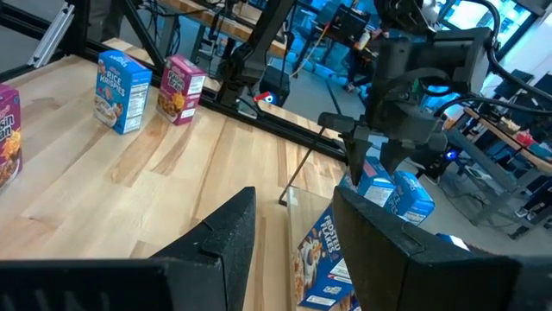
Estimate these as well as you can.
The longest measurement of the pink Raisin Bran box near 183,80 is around 12.6cm.
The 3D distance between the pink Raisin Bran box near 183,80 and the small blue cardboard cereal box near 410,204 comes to 45.1cm.
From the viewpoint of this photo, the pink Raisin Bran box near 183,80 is 53.9cm away.
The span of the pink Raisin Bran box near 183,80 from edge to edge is 8.2cm.
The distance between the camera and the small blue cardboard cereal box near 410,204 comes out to 40.9cm.
